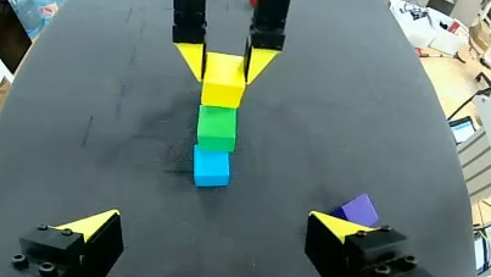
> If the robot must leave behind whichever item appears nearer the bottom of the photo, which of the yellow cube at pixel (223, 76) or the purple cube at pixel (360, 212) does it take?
the yellow cube
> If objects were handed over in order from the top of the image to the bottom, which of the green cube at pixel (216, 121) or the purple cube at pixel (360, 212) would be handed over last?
the purple cube
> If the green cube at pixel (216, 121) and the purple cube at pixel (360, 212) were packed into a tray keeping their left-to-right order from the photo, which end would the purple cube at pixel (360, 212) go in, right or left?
right
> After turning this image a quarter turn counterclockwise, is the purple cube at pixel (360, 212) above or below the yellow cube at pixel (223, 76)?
above
